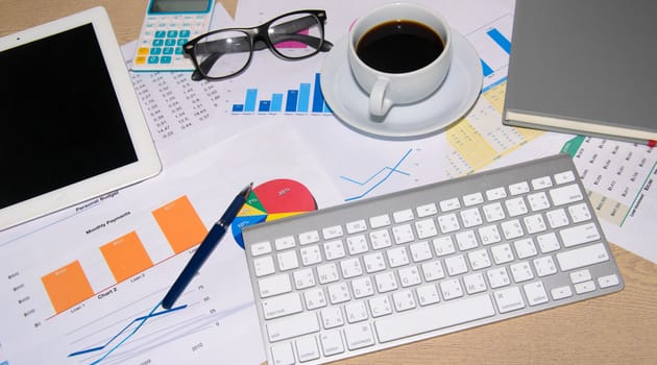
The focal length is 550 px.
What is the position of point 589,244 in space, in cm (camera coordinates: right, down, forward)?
(27, 6, 57)

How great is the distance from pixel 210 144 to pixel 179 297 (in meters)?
0.20

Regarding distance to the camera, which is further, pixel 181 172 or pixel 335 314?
pixel 181 172

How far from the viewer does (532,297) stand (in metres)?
0.56

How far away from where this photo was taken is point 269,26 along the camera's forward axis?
74 centimetres

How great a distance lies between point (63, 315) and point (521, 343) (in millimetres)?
493

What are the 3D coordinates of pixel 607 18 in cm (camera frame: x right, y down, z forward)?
(35, -20, 68)

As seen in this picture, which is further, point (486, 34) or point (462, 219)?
point (486, 34)

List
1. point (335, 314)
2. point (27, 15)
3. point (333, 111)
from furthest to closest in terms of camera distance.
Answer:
point (27, 15)
point (333, 111)
point (335, 314)

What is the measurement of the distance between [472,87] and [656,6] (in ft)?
0.84

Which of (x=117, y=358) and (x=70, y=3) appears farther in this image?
(x=70, y=3)

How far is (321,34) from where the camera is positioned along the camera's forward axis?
0.74m

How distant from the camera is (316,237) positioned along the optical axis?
594 millimetres

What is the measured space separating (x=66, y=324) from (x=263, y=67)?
0.40m

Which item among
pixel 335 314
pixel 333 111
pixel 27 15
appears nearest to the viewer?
pixel 335 314

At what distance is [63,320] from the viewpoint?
0.60 m

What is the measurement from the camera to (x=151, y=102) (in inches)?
28.6

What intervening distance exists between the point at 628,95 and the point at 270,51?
1.47 feet

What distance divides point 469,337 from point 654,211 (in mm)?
252

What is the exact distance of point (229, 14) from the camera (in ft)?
2.56

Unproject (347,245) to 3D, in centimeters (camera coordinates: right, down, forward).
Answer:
(2, 7, 59)

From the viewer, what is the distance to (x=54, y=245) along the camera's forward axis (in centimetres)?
65

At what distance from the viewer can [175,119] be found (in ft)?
2.34
